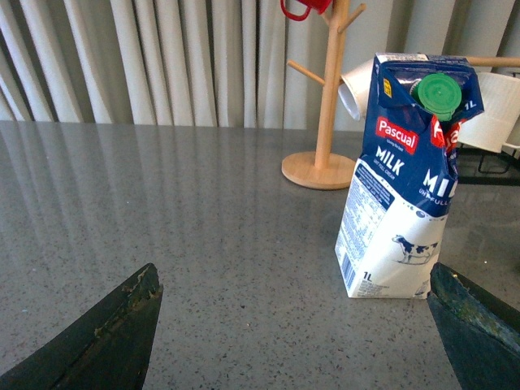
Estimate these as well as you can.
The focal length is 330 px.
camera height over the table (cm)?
The camera is at 22.0 cm.
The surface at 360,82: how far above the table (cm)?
Its height is 15.0 cm.
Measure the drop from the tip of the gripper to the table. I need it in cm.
I'd estimate 15.2 cm.
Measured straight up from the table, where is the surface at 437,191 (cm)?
It's 12.6 cm up.
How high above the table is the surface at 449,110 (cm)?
It's 17.2 cm up.
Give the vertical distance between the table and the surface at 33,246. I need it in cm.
Its height is 0.0 cm.
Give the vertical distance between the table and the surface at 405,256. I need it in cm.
Its height is 6.4 cm.
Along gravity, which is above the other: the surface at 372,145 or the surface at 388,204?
It's the surface at 372,145.
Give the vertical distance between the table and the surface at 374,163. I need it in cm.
It's 11.6 cm up.
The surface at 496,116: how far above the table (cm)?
It's 11.5 cm up.
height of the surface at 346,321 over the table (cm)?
It's 0.0 cm up.
